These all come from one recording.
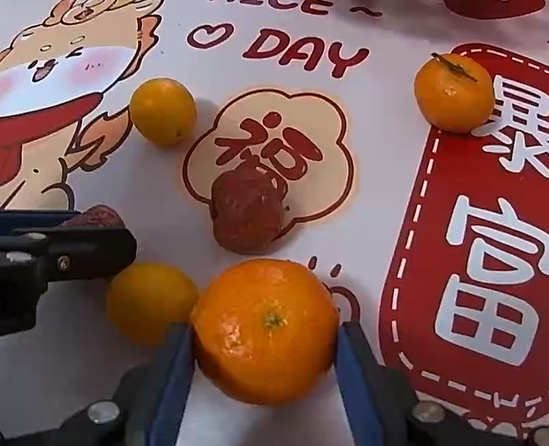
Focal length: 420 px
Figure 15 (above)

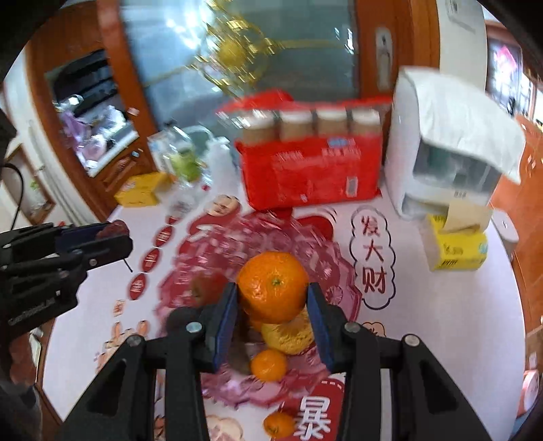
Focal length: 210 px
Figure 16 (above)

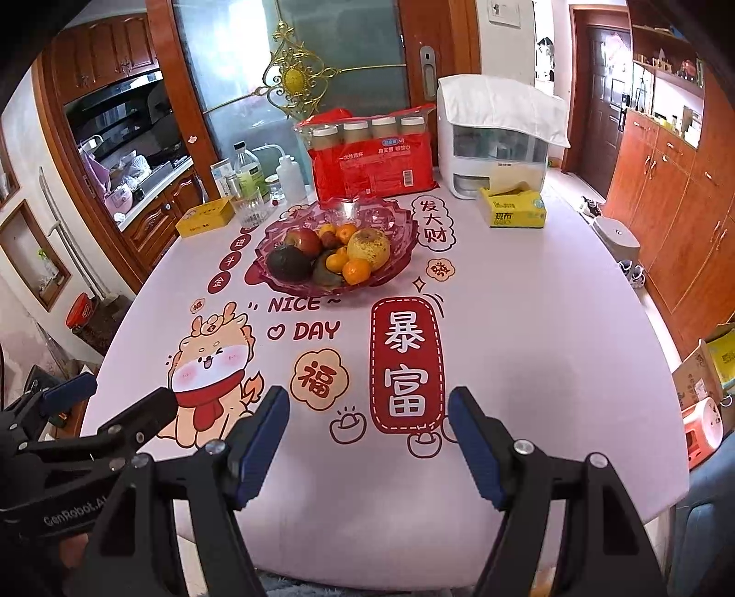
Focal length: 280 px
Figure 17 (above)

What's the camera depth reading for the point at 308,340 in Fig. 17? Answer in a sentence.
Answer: The camera is 39.9 centimetres from the point at 308,340 in Fig. 17.
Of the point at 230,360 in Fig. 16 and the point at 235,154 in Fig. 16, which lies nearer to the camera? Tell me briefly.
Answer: Going with the point at 230,360 in Fig. 16.
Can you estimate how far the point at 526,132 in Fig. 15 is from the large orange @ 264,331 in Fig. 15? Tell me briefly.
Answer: approx 17.1 centimetres
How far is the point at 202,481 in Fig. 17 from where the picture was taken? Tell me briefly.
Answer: Somewhere near 5.7 centimetres.
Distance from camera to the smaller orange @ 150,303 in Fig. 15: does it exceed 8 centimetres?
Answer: yes
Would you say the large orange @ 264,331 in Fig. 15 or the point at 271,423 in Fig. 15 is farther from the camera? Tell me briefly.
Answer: The point at 271,423 in Fig. 15.
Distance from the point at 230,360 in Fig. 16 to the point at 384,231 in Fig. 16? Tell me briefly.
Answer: Just about 34.2 centimetres.
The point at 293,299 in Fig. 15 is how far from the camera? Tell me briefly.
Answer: The depth is 11.3 centimetres.
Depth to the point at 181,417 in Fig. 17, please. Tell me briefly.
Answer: Maybe 33.7 centimetres.
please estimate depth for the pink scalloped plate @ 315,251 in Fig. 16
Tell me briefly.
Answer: Estimated at 29.5 centimetres.
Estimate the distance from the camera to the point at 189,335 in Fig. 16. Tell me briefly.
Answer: 7.1 centimetres.
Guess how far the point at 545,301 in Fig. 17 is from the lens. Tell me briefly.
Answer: The point at 545,301 in Fig. 17 sits about 38.6 centimetres away.
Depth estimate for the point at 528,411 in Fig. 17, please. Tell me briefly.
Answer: About 29.0 centimetres from the camera.
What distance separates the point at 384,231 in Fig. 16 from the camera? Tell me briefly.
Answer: 36.0 centimetres, roughly.
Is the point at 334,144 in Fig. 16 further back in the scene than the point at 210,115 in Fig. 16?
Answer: no
